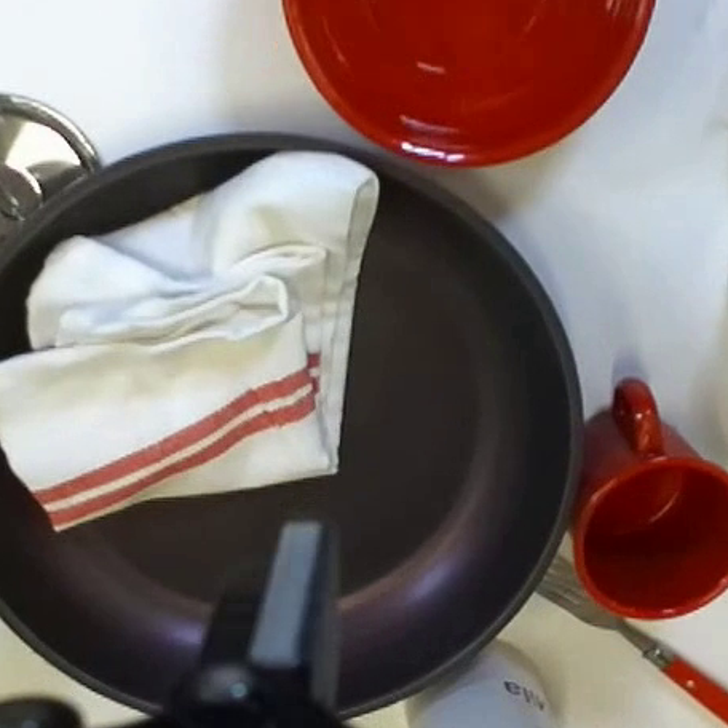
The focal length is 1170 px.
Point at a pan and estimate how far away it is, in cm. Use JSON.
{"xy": [441, 498], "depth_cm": 62.7}
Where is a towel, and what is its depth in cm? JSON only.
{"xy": [171, 399], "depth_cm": 55.7}
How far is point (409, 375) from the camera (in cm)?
60.3
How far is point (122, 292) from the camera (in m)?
0.528
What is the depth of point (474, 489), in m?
0.622
